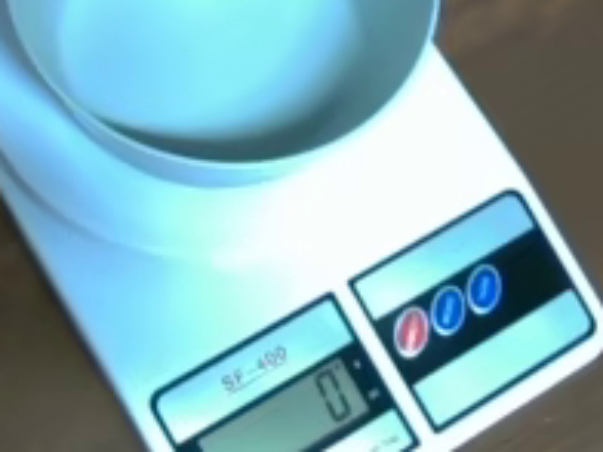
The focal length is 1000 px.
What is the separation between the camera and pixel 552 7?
39.4 cm

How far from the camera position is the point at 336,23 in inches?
12.74

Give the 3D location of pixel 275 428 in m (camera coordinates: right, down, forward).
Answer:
(-0.009, 0.062, 0.303)

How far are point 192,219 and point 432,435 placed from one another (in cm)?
10.1

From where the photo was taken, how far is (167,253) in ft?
0.983

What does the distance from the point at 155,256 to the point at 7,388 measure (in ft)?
0.210

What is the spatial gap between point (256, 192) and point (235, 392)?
61 mm

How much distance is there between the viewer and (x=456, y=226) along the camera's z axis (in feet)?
1.092

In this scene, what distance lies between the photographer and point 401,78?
11.10 inches

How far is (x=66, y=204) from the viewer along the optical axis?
297 millimetres

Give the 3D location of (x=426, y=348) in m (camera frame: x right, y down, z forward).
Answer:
(0.039, 0.040, 0.320)

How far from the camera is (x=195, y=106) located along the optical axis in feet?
1.018

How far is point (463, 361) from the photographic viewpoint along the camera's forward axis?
322 millimetres

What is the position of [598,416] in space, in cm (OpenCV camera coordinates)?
(9.9, 6.5, 34.2)

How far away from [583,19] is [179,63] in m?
0.167

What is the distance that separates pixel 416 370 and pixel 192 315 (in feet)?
0.240

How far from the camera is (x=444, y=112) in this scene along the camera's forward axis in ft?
1.126

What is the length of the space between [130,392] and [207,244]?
0.050m
